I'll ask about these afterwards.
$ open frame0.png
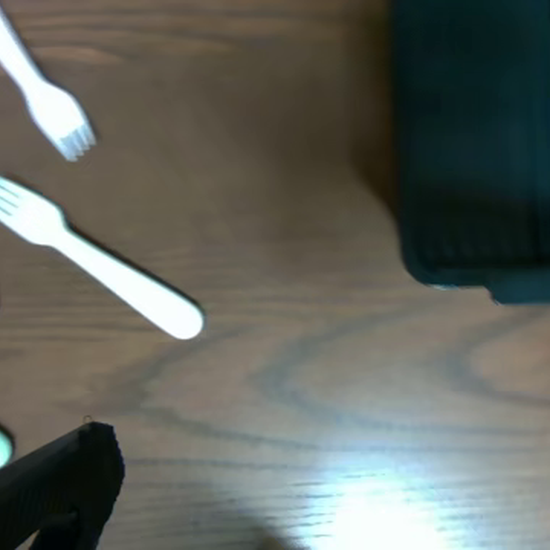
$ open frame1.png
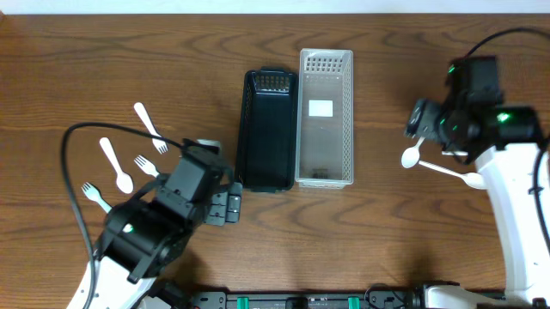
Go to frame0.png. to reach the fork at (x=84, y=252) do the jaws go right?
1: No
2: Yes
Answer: 1
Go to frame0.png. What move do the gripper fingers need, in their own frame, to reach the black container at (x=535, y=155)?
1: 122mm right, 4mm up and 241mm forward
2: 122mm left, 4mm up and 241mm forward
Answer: 1
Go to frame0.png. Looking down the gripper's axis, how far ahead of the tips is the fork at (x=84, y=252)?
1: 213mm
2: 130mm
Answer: 1
